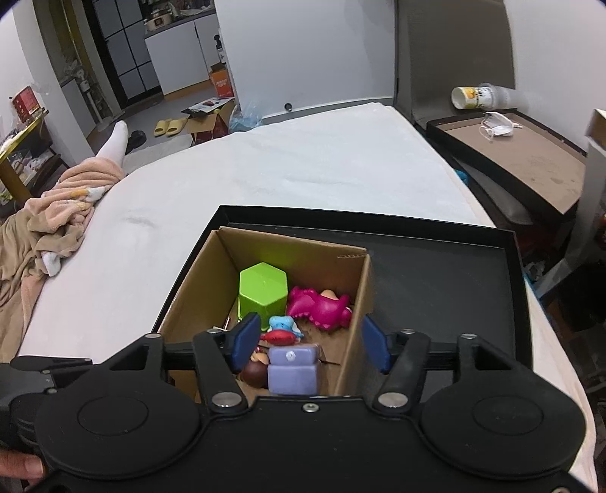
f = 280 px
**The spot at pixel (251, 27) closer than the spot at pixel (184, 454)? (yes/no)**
No.

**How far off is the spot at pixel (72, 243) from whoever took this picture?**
Roughly 453mm.

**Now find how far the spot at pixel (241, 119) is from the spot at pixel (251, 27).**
Roughly 519mm.

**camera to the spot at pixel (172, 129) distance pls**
Roughly 1689mm.

